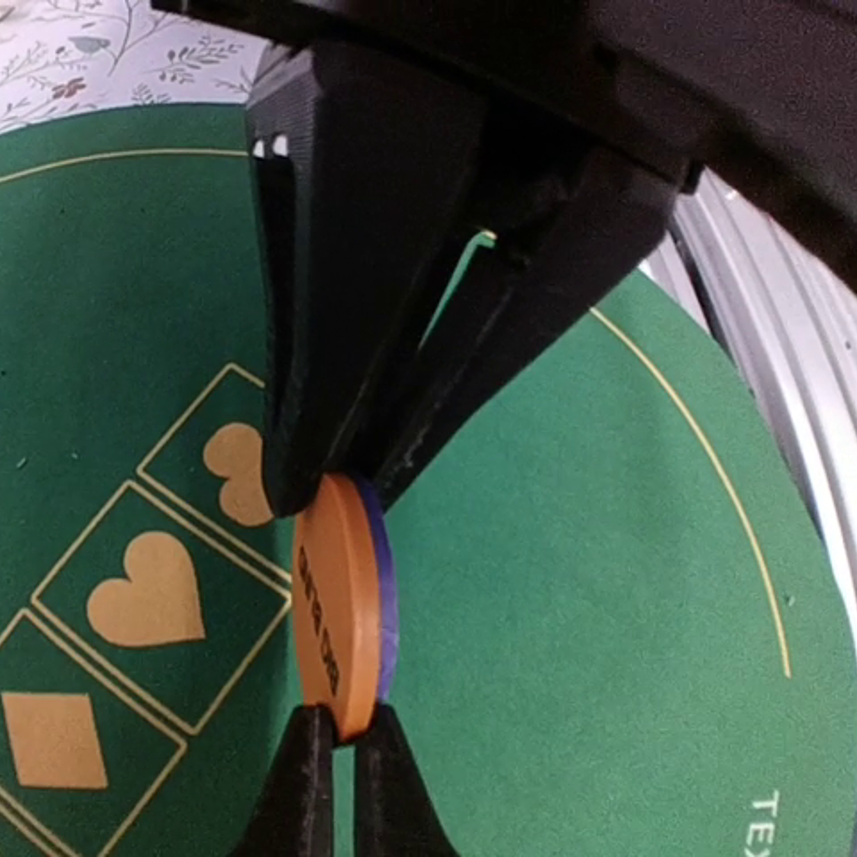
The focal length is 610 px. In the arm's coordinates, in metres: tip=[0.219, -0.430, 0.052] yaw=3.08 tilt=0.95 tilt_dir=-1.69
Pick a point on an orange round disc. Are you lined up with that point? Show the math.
Orange round disc: at (336, 599)
Spot straight below the gripper: (330, 728)
Error right in the image ≈ -0.002 m
Error up in the image ≈ 0.021 m
Image right, in the arm's axes = (cos(yaw), sin(yaw)) = (cos(3.08), sin(3.08)) = (-0.998, 0.062)
Image up, in the arm's axes = (-sin(yaw), cos(yaw)) = (-0.062, -0.998)
Move = error right × image right + error up × image up = -0.002 × (-0.998, 0.062) + 0.021 × (-0.062, -0.998) = (0.001, -0.021) m
Goal = tip + move = (0.219, -0.430) + (0.001, -0.021) = (0.220, -0.451) m
Distance to move = √(0.001² + (-0.021)²) = 0.021 m
Lined up (within 0.02 m)? 0.021 ≥ 0.02, so no
